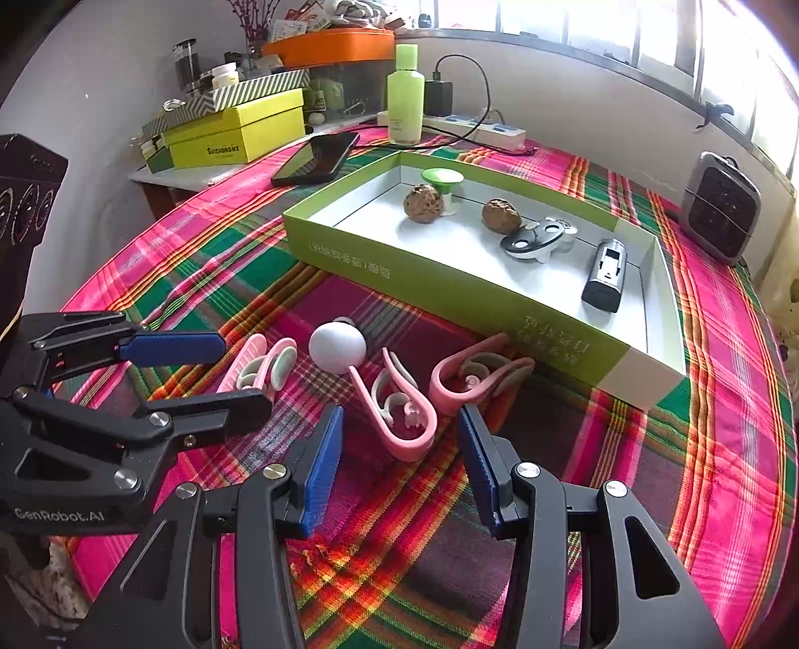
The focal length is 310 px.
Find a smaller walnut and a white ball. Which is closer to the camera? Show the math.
Smaller walnut: at (500, 217), depth ≈ 20.0 cm
White ball: at (337, 345), depth ≈ 13.0 cm
Comparison: 13.0 < 20.0
Answer: white ball
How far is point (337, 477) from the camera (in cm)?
11.2
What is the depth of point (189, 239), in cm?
23.8
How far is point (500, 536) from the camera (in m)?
0.064
